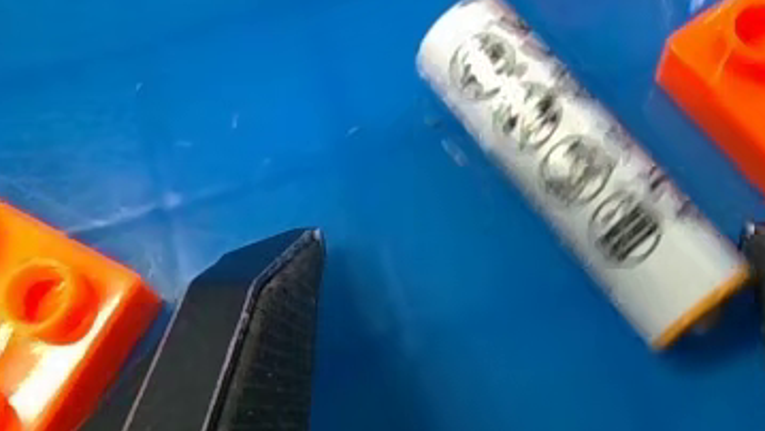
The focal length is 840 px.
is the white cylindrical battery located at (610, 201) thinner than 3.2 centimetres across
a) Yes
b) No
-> a
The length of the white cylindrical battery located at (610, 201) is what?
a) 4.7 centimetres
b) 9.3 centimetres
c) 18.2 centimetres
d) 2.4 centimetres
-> a
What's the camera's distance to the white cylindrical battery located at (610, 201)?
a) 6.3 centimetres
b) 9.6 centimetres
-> b
